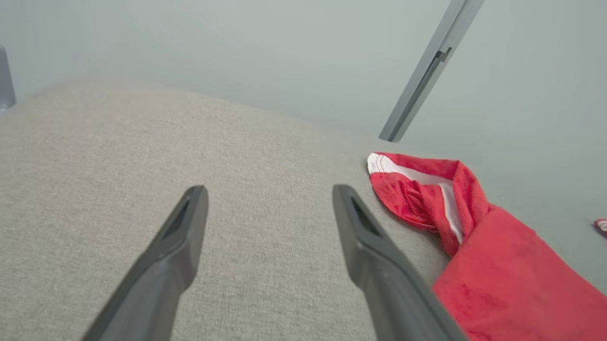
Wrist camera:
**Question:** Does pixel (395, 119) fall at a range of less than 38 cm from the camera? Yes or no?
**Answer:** No.

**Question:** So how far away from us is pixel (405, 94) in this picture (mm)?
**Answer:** About 829 mm.

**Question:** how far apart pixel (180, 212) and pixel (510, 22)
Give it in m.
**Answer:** About 0.899 m.

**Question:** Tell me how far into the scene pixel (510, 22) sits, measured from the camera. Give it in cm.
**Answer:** About 74.2 cm.

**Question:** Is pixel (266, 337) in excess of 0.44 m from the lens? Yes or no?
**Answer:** No.

